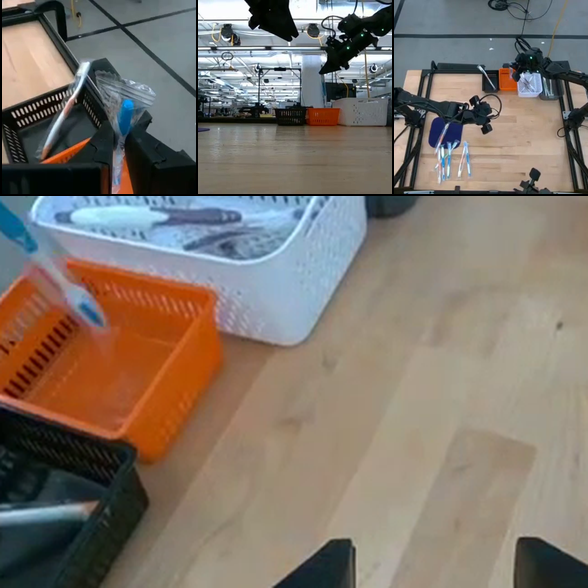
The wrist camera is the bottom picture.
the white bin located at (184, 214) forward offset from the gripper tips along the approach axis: 33.3 cm
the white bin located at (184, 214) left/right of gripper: Left
